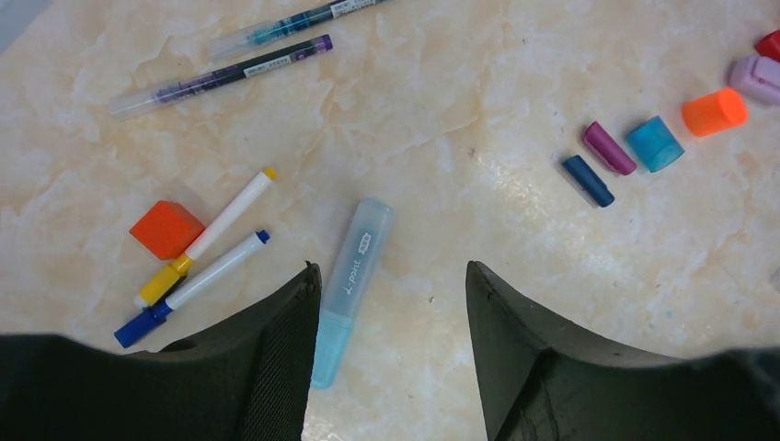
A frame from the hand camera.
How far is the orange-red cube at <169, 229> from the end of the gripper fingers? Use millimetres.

148 millimetres

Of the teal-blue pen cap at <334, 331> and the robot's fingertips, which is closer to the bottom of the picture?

the teal-blue pen cap at <334, 331>

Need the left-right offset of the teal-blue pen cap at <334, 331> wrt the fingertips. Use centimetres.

3.7 centimetres left

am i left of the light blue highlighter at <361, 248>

nope

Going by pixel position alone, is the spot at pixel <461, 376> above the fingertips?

nope

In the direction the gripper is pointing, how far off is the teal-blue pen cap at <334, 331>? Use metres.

0.020 metres

